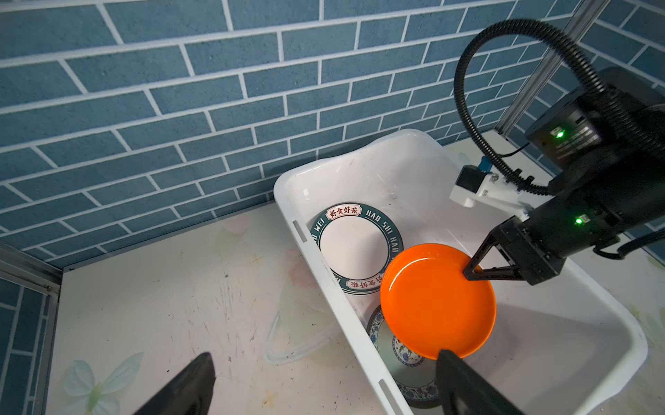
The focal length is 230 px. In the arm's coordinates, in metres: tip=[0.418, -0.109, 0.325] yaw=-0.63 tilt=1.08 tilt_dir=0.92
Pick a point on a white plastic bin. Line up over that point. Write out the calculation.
White plastic bin: at (562, 353)
Where the gripper would land: (311, 393)
Error right in the picture ≈ 0.339 m
Error up in the picture ≈ 0.036 m
Picture right, in the arm's axes = (cos(yaw), sin(yaw)) = (cos(-0.63), sin(-0.63)) = (0.808, -0.589)
Picture up, in the arm's axes = (-sin(yaw), cos(yaw)) = (0.589, 0.808)
Move = error right × picture right + error up × picture up = 0.339 × (0.808, -0.589) + 0.036 × (0.589, 0.808) = (0.295, -0.171) m
Goal = tip + move = (0.418, -0.109) + (0.295, -0.171) = (0.713, -0.280) m
Distance to move = √(0.295² + (-0.171)²) = 0.341 m
Lined up to begin with (within 0.02 m)? 0.341 ≥ 0.02, so no
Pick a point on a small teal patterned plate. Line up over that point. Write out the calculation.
Small teal patterned plate: at (412, 369)
Where the gripper would land: (311, 393)
Error right in the picture ≈ 0.158 m
Error up in the picture ≈ 0.027 m
Picture right, in the arm's axes = (cos(yaw), sin(yaw)) = (cos(-0.63), sin(-0.63)) = (0.808, -0.589)
Picture up, in the arm's axes = (-sin(yaw), cos(yaw)) = (0.589, 0.808)
Move = error right × picture right + error up × picture up = 0.158 × (0.808, -0.589) + 0.027 × (0.589, 0.808) = (0.144, -0.071) m
Goal = tip + move = (0.418, -0.109) + (0.144, -0.071) = (0.562, -0.180) m
Distance to move = √(0.144² + (-0.071)²) = 0.161 m
Lined up to begin with (within 0.02 m)? 0.161 ≥ 0.02, so no
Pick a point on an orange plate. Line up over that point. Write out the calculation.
Orange plate: at (440, 309)
Where the gripper would land: (311, 393)
Error right in the picture ≈ 0.181 m
Error up in the picture ≈ 0.089 m
Picture right, in the arm's axes = (cos(yaw), sin(yaw)) = (cos(-0.63), sin(-0.63)) = (0.808, -0.589)
Picture up, in the arm's axes = (-sin(yaw), cos(yaw)) = (0.589, 0.808)
Move = error right × picture right + error up × picture up = 0.181 × (0.808, -0.589) + 0.089 × (0.589, 0.808) = (0.199, -0.035) m
Goal = tip + move = (0.418, -0.109) + (0.199, -0.035) = (0.617, -0.144) m
Distance to move = √(0.199² + (-0.035)²) = 0.202 m
Lined up to begin with (within 0.02 m)? 0.202 ≥ 0.02, so no
